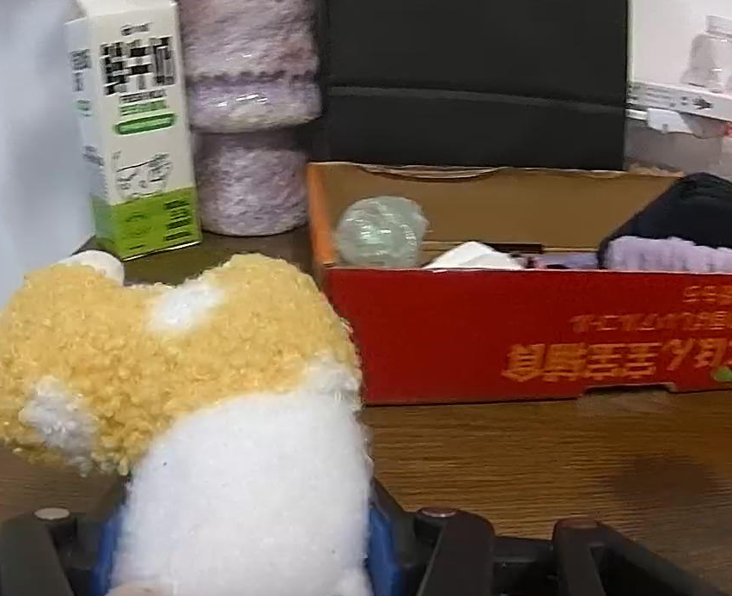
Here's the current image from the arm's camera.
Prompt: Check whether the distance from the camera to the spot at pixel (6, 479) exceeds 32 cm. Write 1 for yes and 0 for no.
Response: 0

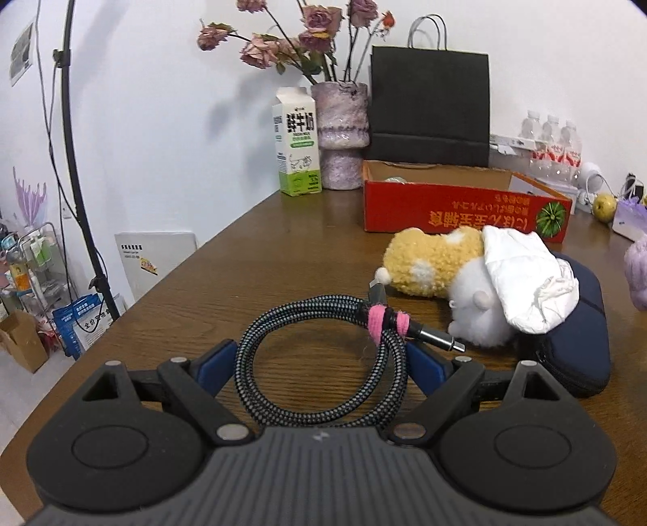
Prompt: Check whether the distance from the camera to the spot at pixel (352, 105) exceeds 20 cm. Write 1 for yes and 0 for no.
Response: 1

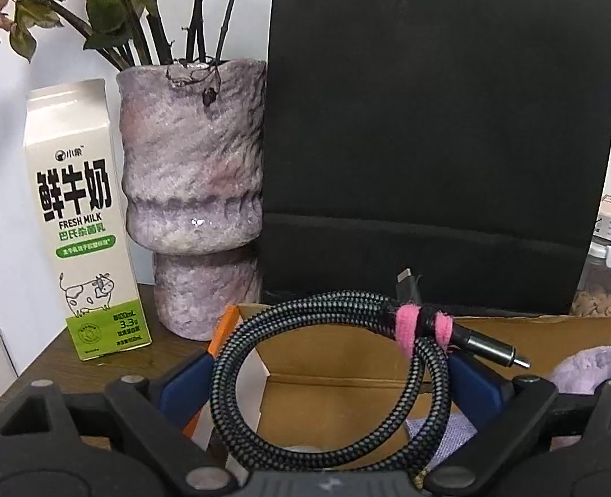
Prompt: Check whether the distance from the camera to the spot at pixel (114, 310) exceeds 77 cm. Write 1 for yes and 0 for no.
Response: 0

